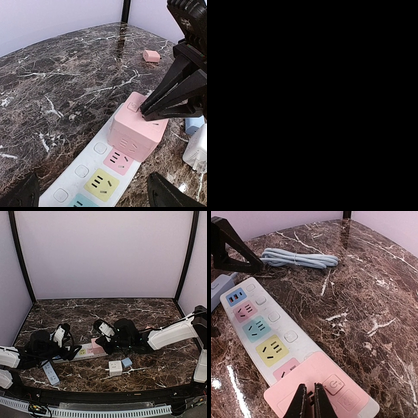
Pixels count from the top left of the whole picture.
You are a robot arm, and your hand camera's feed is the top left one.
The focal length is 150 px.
Distance between end-effector fingertips and the pink cube plug near column 137, row 129 in millimetres? Leave out the unit.

81

